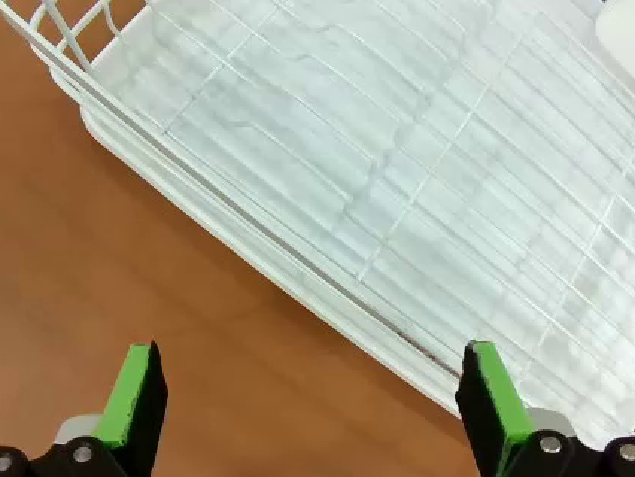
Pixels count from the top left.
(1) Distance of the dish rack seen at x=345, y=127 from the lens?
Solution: 0.32 m.
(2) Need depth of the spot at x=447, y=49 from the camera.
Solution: 0.33 m.
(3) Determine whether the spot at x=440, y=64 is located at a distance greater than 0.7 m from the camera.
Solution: No.
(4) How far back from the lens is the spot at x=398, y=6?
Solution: 0.33 m.
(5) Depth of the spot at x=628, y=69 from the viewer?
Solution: 0.34 m.
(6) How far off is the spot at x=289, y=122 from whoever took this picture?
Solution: 0.31 m.
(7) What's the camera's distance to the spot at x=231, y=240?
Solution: 0.30 m.
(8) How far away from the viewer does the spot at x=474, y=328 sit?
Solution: 0.32 m.
